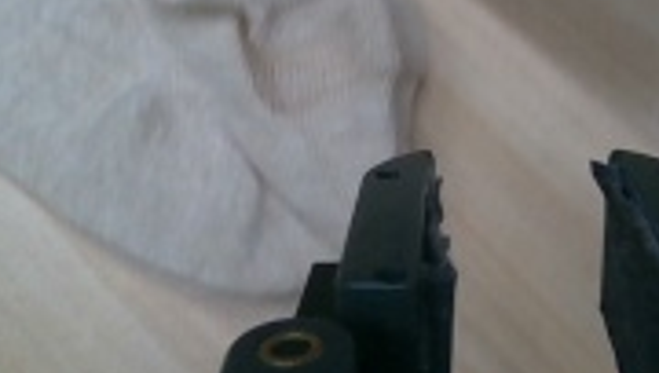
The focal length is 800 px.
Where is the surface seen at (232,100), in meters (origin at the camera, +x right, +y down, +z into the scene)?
(-0.019, -0.018, 0.170)

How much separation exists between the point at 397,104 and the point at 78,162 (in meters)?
0.068

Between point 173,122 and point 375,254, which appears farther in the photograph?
point 173,122

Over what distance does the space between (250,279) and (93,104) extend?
5.1 centimetres

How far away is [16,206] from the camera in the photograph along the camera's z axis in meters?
0.178

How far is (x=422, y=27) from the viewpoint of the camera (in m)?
0.163

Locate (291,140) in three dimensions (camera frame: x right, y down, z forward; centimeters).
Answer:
(-0.7, -0.9, 16.5)

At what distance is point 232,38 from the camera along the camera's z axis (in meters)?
0.172

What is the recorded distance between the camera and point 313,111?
0.165 metres

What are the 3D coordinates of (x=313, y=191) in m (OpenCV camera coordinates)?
(-0.003, 0.001, 0.163)

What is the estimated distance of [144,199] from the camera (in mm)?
171

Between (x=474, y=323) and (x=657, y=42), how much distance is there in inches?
2.63

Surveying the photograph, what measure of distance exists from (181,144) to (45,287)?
0.040 m

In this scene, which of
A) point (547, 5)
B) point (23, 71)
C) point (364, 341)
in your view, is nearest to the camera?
point (364, 341)

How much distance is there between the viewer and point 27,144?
18.0 cm

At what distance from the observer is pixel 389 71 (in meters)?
0.163

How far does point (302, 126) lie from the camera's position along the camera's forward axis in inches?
6.51

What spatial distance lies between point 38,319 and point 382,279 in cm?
12.0

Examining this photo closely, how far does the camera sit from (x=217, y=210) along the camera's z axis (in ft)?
0.549

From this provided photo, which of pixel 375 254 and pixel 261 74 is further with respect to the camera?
pixel 261 74

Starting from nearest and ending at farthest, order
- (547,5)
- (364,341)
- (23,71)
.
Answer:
(364,341) < (547,5) < (23,71)

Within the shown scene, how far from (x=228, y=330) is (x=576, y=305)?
6.8 centimetres
